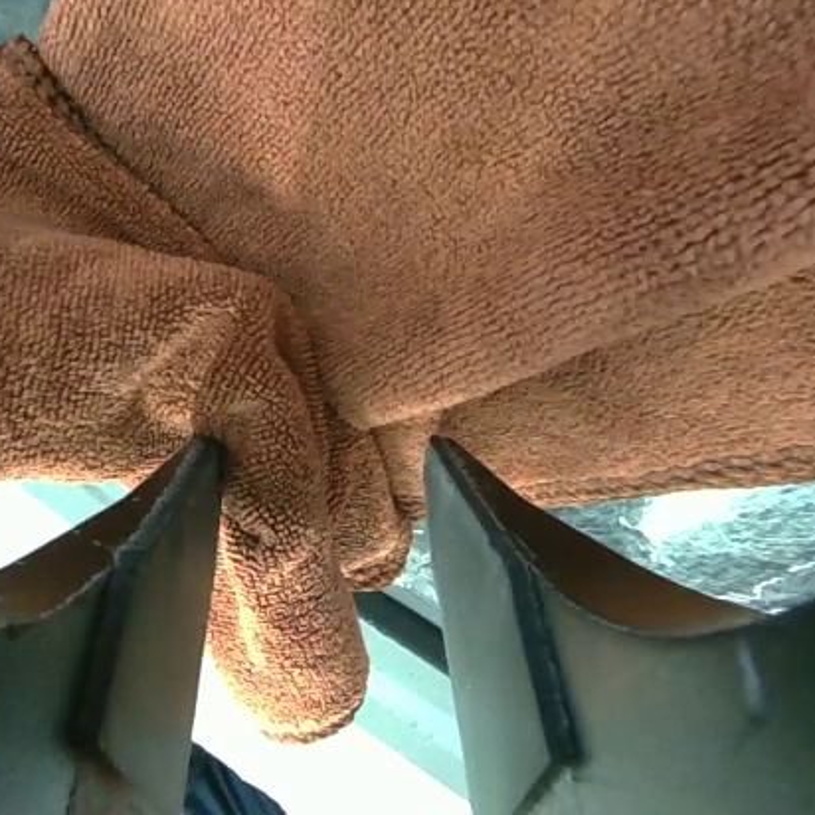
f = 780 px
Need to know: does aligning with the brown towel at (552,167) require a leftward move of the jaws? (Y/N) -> N
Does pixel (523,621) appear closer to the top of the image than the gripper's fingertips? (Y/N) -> N
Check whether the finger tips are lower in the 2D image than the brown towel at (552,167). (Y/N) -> Y
